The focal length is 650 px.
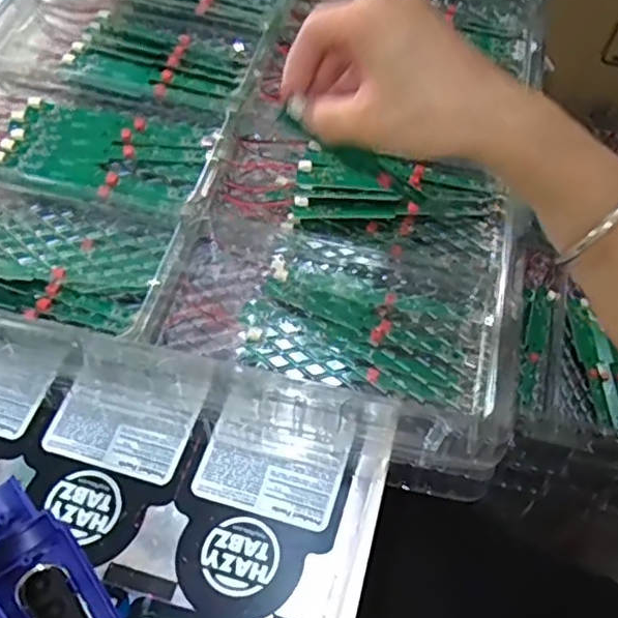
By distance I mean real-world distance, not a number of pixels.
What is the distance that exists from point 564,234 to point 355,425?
15.6 cm

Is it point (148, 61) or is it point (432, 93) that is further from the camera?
point (148, 61)

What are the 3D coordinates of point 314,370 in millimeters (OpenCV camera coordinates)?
(3, 38, 391)

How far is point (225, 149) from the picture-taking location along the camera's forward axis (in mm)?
485

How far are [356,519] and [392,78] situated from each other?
23.3 centimetres

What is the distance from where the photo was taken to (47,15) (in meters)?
0.573

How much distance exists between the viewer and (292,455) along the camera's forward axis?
381mm

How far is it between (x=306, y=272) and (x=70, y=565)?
22.9 centimetres

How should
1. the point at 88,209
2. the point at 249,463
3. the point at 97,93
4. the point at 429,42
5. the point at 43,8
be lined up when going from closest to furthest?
the point at 429,42, the point at 249,463, the point at 88,209, the point at 97,93, the point at 43,8

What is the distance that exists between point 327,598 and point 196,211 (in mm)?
261

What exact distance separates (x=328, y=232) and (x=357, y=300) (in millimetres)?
61

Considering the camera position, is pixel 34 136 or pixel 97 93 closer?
pixel 34 136

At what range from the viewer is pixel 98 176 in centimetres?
46.5

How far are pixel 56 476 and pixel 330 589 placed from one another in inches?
6.86

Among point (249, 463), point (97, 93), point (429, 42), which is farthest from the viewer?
point (97, 93)

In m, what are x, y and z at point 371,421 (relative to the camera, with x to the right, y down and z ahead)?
(0.037, 0.068, 0.377)

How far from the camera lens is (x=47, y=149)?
46.7cm

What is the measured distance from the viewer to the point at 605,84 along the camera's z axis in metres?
0.775

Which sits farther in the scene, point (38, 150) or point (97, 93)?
point (97, 93)

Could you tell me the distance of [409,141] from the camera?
1.089 ft

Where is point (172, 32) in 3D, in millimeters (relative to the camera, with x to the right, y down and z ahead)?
(-112, -225, 563)

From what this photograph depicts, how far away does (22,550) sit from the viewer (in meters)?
0.277

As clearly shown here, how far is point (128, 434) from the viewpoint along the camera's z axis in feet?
1.288
